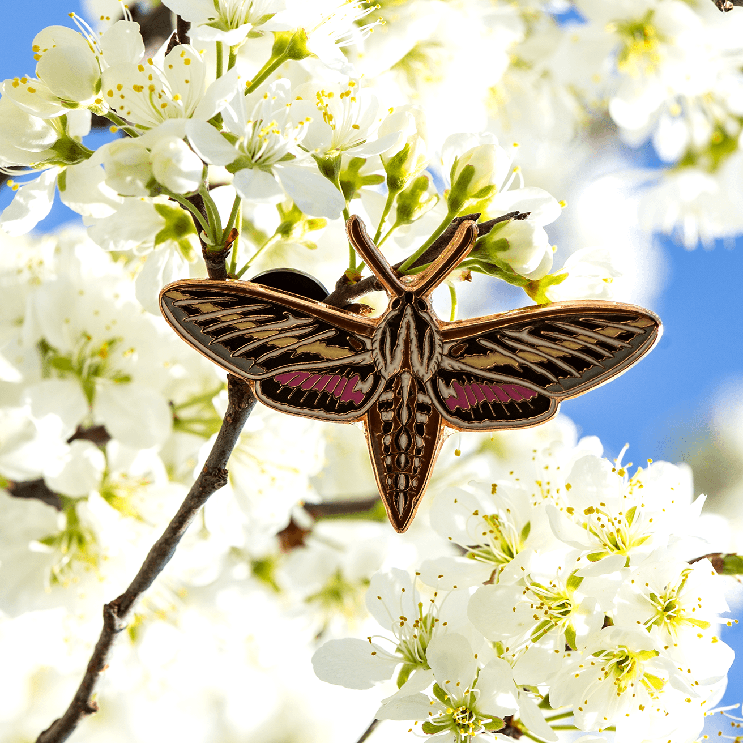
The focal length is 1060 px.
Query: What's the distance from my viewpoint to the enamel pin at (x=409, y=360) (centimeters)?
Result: 12.0
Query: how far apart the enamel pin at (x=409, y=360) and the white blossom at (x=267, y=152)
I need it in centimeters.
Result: 2.8
